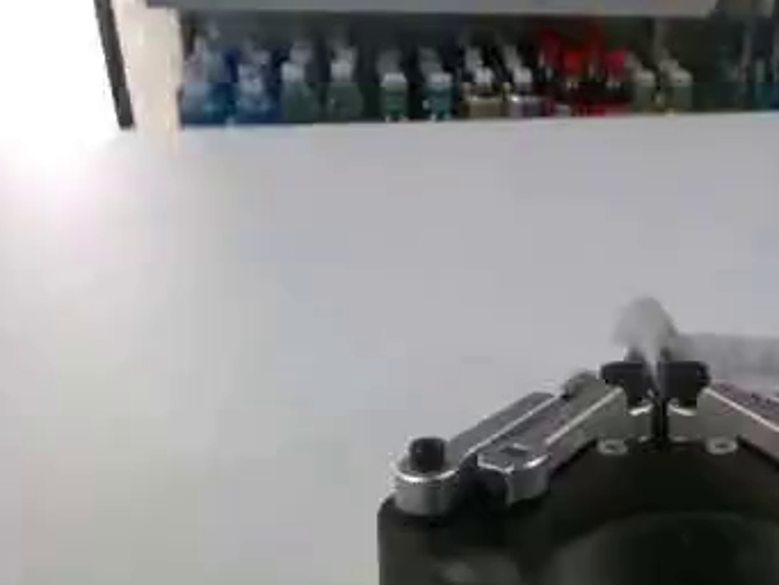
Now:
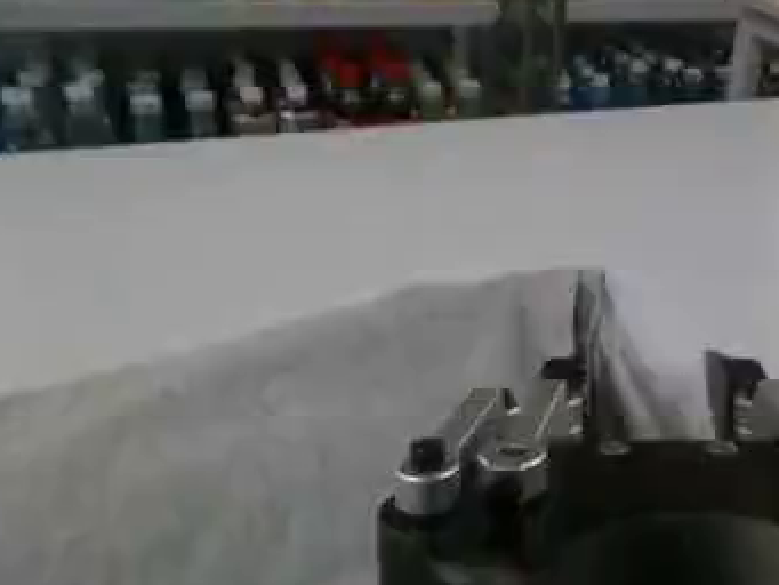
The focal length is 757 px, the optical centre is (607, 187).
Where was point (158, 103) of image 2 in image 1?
[404, 82]
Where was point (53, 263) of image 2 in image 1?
[510, 224]
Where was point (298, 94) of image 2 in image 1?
[523, 79]
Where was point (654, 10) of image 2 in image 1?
out of view
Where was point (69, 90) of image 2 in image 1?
[334, 67]
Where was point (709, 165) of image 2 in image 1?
out of view
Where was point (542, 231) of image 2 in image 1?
out of view
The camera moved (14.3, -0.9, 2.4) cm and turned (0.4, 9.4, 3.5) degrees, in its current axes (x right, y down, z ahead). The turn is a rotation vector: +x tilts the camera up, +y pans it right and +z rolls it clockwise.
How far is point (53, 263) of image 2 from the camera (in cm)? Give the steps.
Same point in image 1: (510, 224)
Lens distortion: small
With the camera's turn undone = (510, 224) rotated by (-0.4, -9.4, -3.5) degrees = (383, 241)
Disparity in x = 383 - 53 = 330 px
Pixels from centre = 383 - 607 = -224 px
Depth = (focal length * move right - pixels from centre * move ahead) / disparity = (757 * 14.3 - (-224) * 2.4) / 330 = (10825.1 - (-537.6)) / 330 = 11362.7 / 330 = 34.4 cm
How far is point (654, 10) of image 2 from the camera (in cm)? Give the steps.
Same point in image 1: out of view, so can't triangulate
Depth by eye ≈ 145.5 cm
